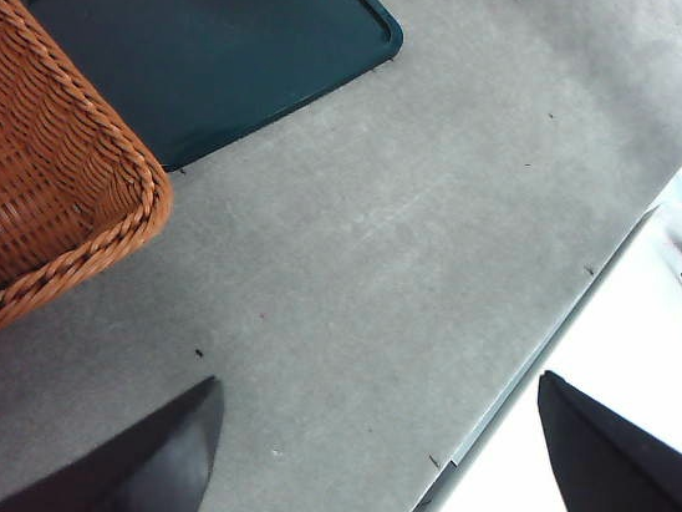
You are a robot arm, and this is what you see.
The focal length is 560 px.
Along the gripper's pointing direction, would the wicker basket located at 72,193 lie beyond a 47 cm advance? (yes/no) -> no
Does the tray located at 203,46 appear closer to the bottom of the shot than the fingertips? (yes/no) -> No.
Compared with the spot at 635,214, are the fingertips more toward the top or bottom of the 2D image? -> The fingertips are closer to the bottom edge than the spot at 635,214.
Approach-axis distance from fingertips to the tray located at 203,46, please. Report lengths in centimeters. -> 34 cm from the fingertips.
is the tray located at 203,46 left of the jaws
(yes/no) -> yes
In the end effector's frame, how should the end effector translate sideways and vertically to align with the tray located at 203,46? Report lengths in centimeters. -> The gripper should go 13 cm left and 7 cm up.
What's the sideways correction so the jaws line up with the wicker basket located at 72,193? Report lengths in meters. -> Best guess: 0.18 m left.
